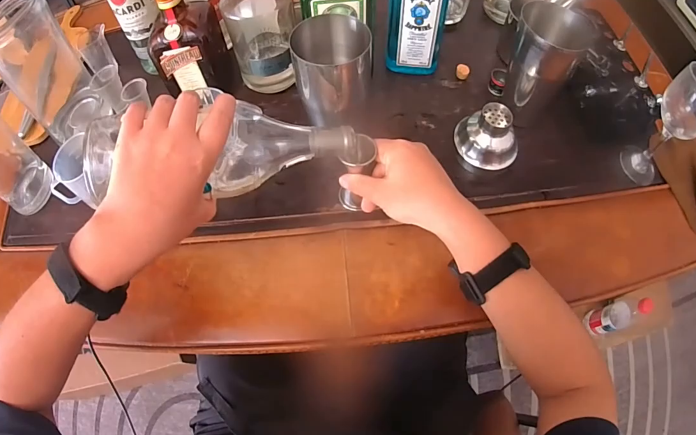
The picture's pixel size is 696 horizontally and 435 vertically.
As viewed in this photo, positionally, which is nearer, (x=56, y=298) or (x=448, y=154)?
(x=56, y=298)

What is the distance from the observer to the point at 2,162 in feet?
1.382

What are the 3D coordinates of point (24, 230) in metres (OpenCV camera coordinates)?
(-0.501, 0.032, 0.458)

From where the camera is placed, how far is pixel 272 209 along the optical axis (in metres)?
0.460

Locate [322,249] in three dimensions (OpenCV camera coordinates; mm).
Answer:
(-29, 36, 435)

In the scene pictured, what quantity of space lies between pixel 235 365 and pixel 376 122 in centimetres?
40.8

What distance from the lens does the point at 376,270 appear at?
0.422 m

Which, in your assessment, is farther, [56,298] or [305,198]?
[305,198]

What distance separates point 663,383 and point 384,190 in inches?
52.40

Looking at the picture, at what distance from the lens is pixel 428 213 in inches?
13.65

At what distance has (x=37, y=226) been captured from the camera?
461 millimetres

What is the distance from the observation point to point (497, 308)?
1.085ft

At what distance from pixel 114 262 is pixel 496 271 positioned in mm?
309

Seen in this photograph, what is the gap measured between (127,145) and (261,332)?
240 millimetres

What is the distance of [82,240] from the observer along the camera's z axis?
233mm

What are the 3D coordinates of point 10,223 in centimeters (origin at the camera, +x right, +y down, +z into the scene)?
(-54.0, 2.4, 45.8)

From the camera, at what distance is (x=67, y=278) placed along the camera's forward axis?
0.223 metres

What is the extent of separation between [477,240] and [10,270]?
629 mm

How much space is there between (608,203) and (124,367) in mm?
1018

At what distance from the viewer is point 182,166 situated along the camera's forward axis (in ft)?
0.870
